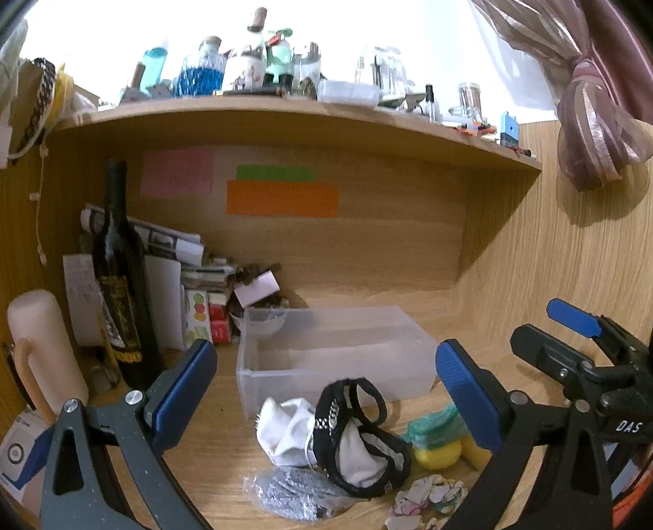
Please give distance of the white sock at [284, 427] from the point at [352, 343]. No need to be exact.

~25 centimeters

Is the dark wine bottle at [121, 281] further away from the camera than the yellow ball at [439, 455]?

Yes

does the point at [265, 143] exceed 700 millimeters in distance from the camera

No

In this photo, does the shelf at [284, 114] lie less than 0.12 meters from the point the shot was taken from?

No

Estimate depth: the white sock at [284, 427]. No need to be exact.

~20 centimeters

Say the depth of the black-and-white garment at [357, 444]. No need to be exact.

~19 centimeters

